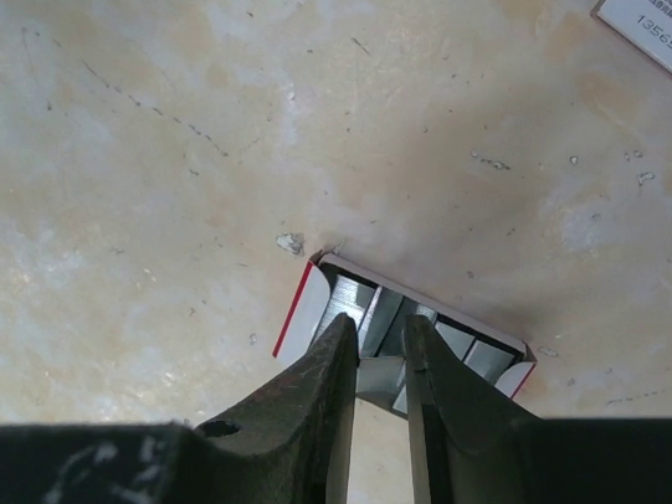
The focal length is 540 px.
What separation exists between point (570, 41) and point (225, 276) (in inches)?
4.80

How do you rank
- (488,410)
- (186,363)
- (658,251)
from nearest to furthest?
(488,410)
(658,251)
(186,363)

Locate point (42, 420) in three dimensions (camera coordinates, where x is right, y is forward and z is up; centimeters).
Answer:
(-11.7, 23.0, -6.8)

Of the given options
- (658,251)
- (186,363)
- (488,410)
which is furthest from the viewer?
(186,363)

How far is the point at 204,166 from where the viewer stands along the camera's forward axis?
0.17 meters

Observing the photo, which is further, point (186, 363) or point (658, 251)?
point (186, 363)

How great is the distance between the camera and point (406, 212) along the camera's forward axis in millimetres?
153

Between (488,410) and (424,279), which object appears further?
(424,279)

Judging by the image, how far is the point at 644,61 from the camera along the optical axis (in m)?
0.12

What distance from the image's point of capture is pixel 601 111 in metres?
0.13

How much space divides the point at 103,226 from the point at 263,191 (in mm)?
58

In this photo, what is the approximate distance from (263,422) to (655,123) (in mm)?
117

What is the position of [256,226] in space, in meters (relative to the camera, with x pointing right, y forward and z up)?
(-0.024, 0.168, 0.008)

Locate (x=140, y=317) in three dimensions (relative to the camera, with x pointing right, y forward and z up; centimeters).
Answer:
(-6.7, 19.5, -2.3)

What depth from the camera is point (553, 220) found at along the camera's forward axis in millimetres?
142

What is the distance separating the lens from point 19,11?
16.2cm

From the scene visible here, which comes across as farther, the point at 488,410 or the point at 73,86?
the point at 73,86

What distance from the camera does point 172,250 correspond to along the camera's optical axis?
18.0 cm

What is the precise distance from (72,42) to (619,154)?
0.15 metres

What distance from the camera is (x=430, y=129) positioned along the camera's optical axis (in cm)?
14.2

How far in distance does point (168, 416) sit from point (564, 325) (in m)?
0.15

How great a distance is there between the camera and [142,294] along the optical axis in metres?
0.19
